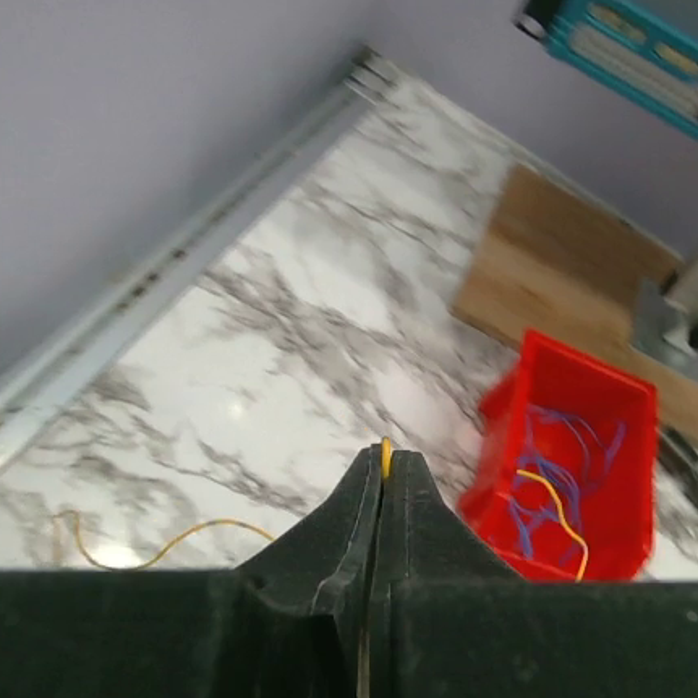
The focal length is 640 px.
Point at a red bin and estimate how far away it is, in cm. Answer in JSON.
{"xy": [566, 412], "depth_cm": 54.2}
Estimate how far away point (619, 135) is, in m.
0.664
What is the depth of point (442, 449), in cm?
49.8
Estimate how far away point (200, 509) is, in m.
0.412
